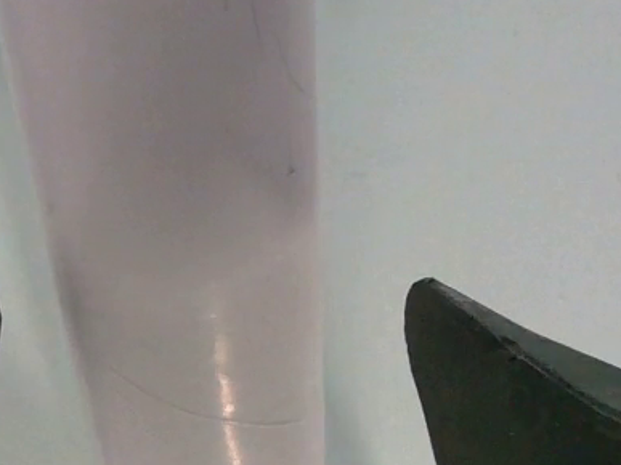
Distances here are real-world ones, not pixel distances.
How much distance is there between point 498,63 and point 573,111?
2.6cm

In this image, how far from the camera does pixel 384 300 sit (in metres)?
0.220

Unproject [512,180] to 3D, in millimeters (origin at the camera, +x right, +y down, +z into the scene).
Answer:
(56, -15, 206)

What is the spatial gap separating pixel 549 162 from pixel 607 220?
0.090 feet

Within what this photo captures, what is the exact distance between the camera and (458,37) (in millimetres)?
185

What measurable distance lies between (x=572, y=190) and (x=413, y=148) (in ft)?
0.160

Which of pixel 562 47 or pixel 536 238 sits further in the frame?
pixel 536 238

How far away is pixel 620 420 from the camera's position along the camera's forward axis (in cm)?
8.1

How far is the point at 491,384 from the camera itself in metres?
0.110

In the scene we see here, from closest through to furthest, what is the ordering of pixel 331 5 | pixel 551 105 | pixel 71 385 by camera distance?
pixel 331 5, pixel 551 105, pixel 71 385

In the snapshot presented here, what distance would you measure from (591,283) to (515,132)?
2.28 inches

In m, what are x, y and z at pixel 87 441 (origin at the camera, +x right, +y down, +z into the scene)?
(-0.078, 0.073, 0.233)

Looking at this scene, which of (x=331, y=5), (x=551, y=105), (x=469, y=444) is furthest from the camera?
(x=551, y=105)

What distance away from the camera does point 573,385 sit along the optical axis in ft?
0.306

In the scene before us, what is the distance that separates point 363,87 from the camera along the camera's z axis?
188 mm

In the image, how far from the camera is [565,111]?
199mm

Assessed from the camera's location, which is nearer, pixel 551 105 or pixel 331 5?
pixel 331 5

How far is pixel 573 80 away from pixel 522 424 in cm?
12.2

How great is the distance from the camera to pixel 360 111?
0.626ft

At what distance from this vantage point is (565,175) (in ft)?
0.681

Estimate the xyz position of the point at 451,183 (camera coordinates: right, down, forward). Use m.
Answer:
(0.039, -0.014, 0.204)
